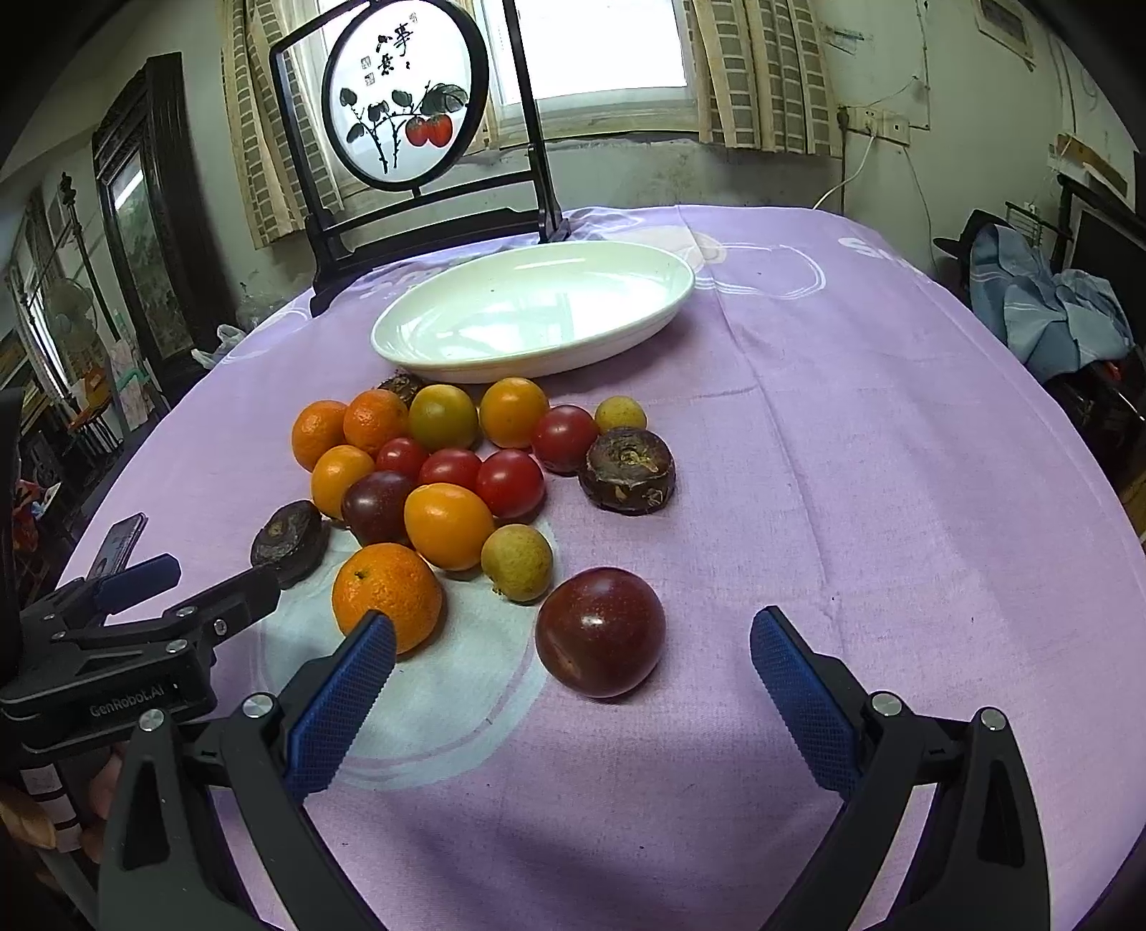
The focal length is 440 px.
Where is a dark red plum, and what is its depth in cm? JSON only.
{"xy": [600, 632], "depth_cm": 11.9}
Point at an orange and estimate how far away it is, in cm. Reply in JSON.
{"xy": [387, 596], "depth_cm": 14.2}
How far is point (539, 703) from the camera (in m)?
0.14
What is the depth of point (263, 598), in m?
0.13
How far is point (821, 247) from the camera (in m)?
0.38
